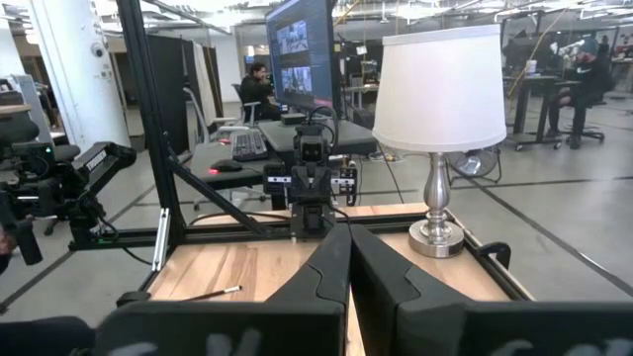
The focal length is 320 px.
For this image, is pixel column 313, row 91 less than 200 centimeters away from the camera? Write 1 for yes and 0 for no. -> 1
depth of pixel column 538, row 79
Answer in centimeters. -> Depth: 422.7 centimeters.
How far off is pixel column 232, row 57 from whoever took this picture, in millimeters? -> Its depth is about 4686 millimeters.
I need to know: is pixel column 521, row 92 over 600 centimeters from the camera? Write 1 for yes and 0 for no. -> 0
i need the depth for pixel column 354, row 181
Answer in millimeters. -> I'd estimate 647 millimeters.
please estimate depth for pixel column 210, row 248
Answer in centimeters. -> Estimated at 81.0 centimeters.
